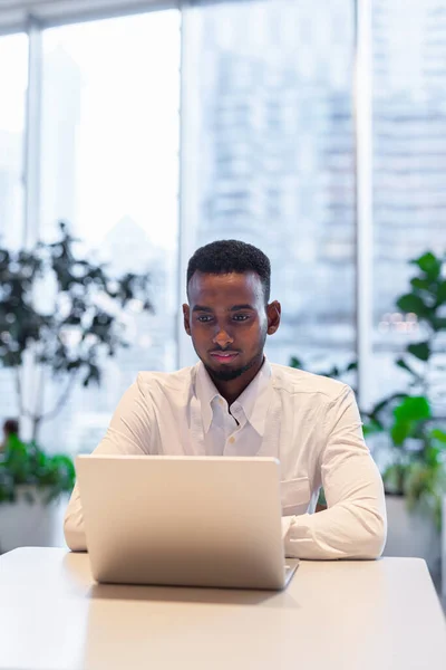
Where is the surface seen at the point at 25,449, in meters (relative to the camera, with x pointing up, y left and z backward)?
(-0.60, 1.04, -4.02)

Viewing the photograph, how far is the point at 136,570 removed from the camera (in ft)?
3.97

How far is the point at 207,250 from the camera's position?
175cm

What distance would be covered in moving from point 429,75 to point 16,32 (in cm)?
261

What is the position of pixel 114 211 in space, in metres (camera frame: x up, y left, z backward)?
(0.75, 0.66, -4.64)

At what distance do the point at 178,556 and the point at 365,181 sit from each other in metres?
3.41

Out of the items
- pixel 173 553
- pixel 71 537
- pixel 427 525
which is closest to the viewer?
pixel 173 553

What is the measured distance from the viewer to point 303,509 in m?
1.75

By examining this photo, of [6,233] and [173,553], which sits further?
[6,233]

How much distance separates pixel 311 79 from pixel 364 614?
149 inches

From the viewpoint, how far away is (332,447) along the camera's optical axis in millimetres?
1683

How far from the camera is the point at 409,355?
4.12 meters

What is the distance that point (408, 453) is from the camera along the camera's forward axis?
3.85 meters

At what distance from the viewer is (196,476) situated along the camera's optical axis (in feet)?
3.65

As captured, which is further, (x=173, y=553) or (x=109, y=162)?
(x=109, y=162)

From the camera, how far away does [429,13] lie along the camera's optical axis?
166 inches

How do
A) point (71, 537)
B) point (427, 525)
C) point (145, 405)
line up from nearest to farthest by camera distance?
point (71, 537) → point (145, 405) → point (427, 525)

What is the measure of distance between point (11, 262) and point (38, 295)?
84 cm

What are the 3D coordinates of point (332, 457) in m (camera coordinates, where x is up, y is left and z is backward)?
(-0.27, -0.24, -1.68)

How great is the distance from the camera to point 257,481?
3.59 feet

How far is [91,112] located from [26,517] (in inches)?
96.8

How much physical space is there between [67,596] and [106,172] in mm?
3808

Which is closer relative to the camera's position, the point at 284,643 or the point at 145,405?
the point at 284,643
